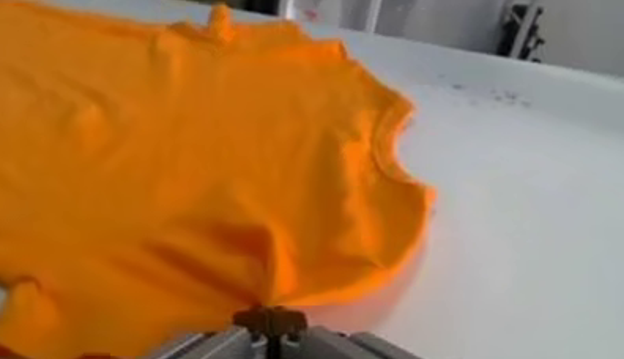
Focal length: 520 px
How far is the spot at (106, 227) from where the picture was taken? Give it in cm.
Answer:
28.0
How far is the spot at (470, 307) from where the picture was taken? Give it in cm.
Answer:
28.5
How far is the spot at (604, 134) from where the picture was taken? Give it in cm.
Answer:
53.6
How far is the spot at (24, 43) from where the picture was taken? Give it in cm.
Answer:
48.1
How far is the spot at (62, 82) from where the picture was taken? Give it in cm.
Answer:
42.1
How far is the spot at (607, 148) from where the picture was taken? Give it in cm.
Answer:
51.0
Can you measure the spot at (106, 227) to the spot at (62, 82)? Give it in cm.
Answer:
20.3
